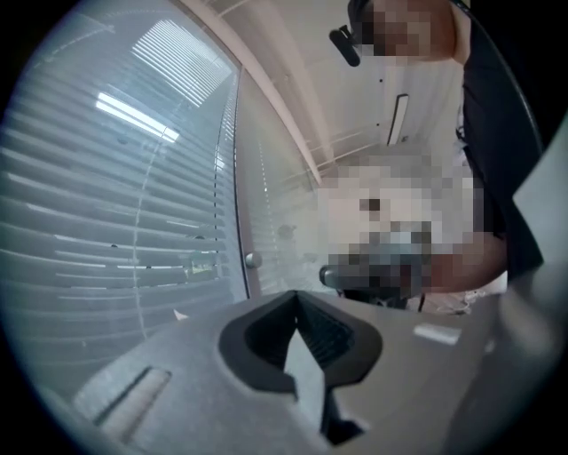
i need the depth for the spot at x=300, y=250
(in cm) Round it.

I'd say 61 cm.

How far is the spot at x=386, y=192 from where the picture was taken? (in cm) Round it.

274 cm or so.

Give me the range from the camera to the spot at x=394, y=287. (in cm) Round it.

Somewhere near 14 cm.

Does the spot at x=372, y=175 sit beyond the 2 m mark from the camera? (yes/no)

Yes

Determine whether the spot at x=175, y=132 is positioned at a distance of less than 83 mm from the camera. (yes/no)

No

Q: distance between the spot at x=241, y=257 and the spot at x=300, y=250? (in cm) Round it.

Roughly 41 cm.

